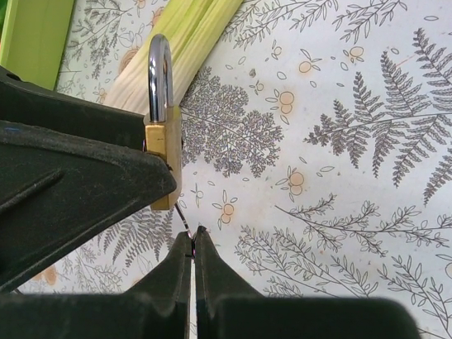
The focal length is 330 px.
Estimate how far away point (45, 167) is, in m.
0.100
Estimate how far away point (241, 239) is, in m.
0.258
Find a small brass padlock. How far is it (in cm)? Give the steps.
Position in the image: (163, 119)
Edge pixels: (159, 34), (166, 209)
Span in the image = √((166 - 159)² + (209 - 34)²) = 175 px
Actual span ≈ 5.8 cm
Depth = focal length · actual span / span in the image = 330 · 5.8 / 175 = 10.9 cm
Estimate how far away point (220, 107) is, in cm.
27.1
